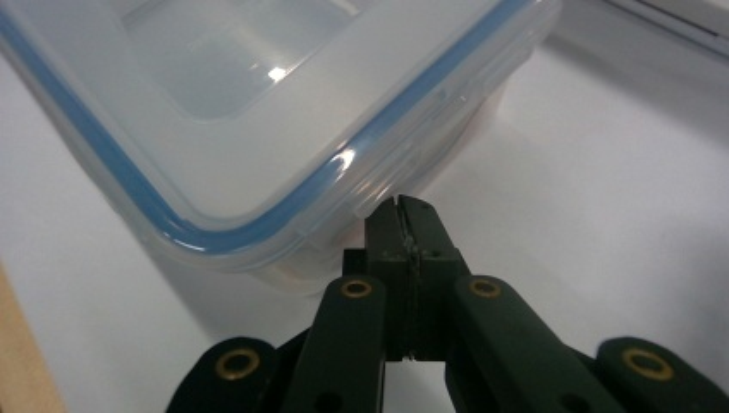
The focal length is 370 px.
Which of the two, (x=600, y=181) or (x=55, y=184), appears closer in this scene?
(x=600, y=181)

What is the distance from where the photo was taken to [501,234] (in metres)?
0.13

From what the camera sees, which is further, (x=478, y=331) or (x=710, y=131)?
(x=710, y=131)

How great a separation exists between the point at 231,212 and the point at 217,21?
113mm

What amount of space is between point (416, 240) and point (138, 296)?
0.11 metres

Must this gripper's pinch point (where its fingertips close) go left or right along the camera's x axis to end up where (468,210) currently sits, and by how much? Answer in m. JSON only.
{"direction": "right", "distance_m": 0.030}

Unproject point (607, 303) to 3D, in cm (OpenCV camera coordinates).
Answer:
(7.9, 3.1, 12.0)

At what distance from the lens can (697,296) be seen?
11.7 cm

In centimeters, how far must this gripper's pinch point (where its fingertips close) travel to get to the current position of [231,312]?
6.6

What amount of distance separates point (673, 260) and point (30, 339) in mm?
229

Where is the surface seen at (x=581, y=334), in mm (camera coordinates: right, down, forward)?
(69, 40, 117)

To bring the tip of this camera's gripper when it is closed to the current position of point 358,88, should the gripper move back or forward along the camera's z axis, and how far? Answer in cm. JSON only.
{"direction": "forward", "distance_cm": 5.3}

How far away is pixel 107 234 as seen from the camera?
0.15 m

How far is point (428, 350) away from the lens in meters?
0.08

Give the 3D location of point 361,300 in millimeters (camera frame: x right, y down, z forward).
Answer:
(0, 17, 70)

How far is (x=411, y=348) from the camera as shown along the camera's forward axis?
0.08m

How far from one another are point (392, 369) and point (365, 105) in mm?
104

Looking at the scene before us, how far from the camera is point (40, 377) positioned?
0.13 m

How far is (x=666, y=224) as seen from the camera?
127 mm

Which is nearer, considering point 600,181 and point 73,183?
point 600,181

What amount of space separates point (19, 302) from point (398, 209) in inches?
5.96

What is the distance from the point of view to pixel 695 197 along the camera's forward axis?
0.426 ft

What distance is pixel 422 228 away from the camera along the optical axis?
0.305 feet

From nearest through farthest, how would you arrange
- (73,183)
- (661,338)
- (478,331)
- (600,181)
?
(478,331) → (661,338) → (600,181) → (73,183)

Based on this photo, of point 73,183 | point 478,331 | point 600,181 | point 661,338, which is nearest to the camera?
point 478,331

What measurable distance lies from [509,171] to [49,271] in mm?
185

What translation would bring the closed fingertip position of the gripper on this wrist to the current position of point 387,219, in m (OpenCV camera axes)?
(-0.002, -0.005, -0.013)
